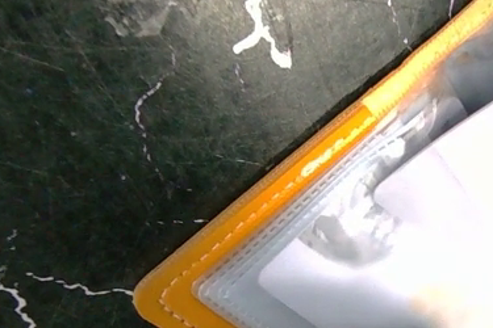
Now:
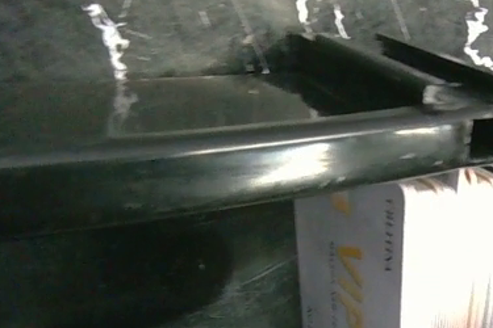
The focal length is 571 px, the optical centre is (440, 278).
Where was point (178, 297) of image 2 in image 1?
out of view
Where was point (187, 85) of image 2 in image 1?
out of view
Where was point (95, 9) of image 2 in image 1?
out of view
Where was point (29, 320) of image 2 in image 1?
out of view
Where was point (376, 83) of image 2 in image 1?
out of view
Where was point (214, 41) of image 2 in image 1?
out of view
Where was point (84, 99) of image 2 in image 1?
out of view
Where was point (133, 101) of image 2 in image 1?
out of view
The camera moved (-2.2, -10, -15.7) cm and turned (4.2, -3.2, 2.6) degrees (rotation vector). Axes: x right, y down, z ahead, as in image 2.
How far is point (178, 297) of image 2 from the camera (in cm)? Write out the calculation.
In image 1: out of view, so can't triangulate
Depth by eye: about 15.9 cm
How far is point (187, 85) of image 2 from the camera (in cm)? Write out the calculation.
In image 1: out of view, so can't triangulate
Depth by eye: about 12.1 cm
